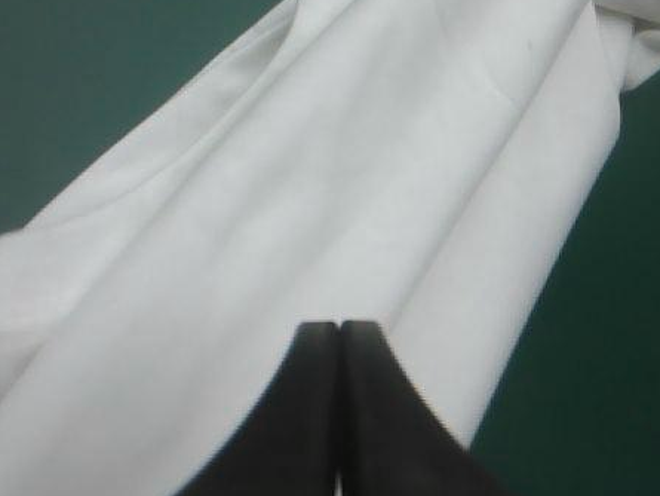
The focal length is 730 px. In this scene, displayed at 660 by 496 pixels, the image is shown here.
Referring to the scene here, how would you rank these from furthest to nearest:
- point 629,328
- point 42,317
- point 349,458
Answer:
1. point 629,328
2. point 42,317
3. point 349,458

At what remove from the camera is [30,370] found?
196 mm

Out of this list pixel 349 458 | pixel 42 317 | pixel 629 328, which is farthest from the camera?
pixel 629 328

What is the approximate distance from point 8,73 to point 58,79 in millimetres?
14

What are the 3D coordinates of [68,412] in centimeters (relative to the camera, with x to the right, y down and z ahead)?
(-6.8, 4.2, 19.7)

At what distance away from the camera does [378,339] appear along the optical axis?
0.11m

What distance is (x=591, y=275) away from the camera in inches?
10.93

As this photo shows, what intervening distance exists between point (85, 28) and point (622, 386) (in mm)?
223

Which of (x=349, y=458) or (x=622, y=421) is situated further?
(x=622, y=421)

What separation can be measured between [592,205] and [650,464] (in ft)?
0.31

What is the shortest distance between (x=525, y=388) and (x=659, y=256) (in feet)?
0.27

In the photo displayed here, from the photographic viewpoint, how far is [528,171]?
261 mm

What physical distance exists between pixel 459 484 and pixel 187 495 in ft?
0.09

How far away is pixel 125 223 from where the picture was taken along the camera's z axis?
0.21 meters

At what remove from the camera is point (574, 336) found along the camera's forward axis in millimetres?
271

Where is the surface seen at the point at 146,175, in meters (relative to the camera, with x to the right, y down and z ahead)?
(-0.055, -0.022, 0.219)

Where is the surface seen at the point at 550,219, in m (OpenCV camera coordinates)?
(0.079, -0.010, 0.262)

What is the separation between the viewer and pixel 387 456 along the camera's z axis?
80mm

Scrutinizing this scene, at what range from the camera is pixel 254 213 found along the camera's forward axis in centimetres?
21.4

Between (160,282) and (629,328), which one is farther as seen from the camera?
(629,328)

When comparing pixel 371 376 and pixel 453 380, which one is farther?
pixel 453 380

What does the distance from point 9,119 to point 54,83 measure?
0.054ft

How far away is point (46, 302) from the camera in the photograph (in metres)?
0.20
